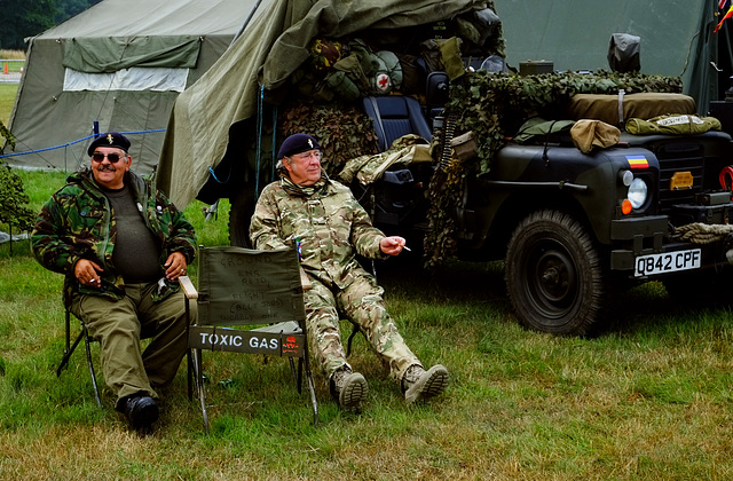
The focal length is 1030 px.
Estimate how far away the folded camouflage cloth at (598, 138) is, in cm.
622.7
